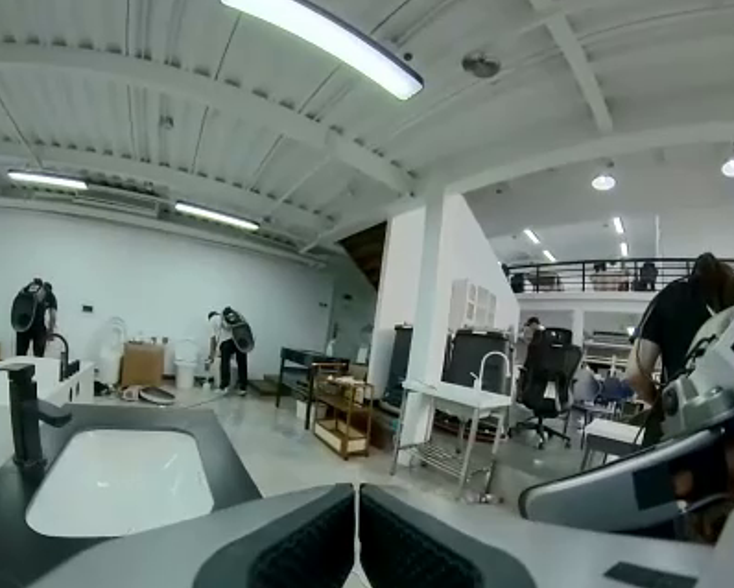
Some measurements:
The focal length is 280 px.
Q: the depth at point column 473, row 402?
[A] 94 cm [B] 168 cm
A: B
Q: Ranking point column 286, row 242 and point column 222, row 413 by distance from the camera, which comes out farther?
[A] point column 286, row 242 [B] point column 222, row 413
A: A
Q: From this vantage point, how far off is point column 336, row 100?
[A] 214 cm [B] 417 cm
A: A
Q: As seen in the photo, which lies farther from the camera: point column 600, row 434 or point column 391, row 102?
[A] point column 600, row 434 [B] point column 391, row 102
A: B
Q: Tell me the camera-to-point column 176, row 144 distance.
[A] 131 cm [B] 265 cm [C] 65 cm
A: B
